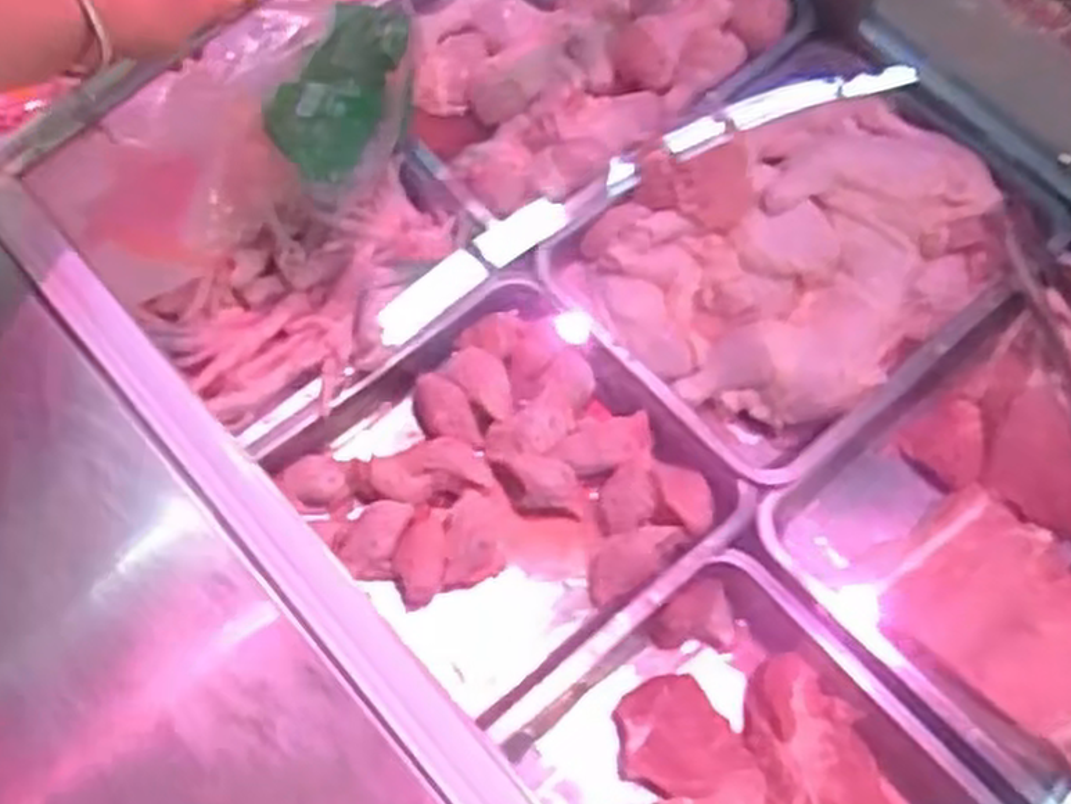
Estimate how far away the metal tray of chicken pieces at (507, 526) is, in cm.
87.3
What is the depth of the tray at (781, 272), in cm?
93.9
